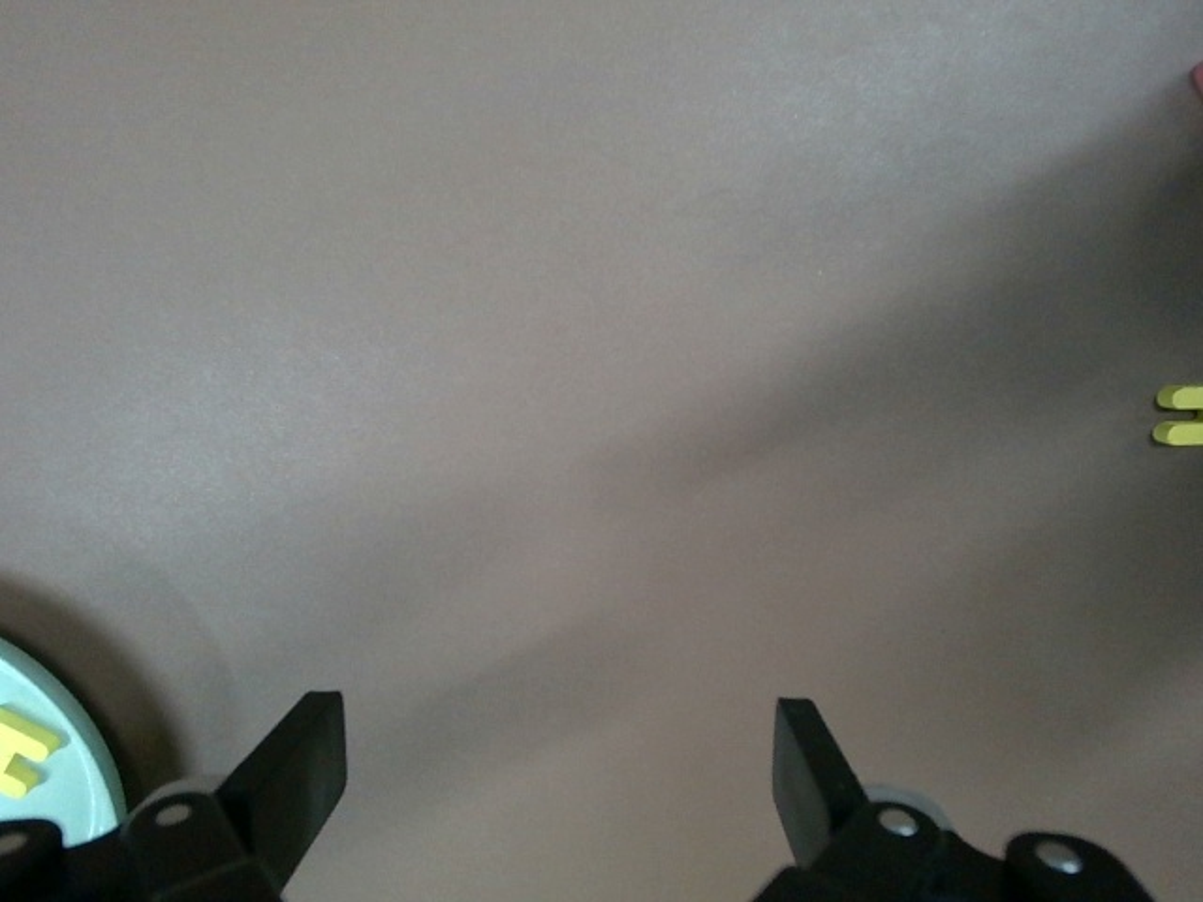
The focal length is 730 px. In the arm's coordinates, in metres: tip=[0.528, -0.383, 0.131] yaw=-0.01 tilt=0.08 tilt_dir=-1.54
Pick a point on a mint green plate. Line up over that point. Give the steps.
Mint green plate: pixel (78, 793)
Going straight down, the gripper lands at: (581, 553)
Error right in the picture ≈ -0.220 m
Error up in the picture ≈ -0.102 m
Picture right, in the arm's axes = (cos(yaw), sin(yaw)) = (cos(-0.01), sin(-0.01)) = (1.000, -0.010)
Picture up, in the arm's axes = (-sin(yaw), cos(yaw)) = (0.010, 1.000)
Move = error right × picture right + error up × picture up = -0.220 × (1.000, -0.010) + (-0.102) × (0.010, 1.000) = (-0.221, -0.100) m
Target = tip + move = (0.528, -0.383) + (-0.221, -0.100) = (0.307, -0.483) m
Length of the move = √((-0.221)² + (-0.100)²) = 0.243 m
Already lined up (within 0.02 m)? 0.243 ≥ 0.02, so no
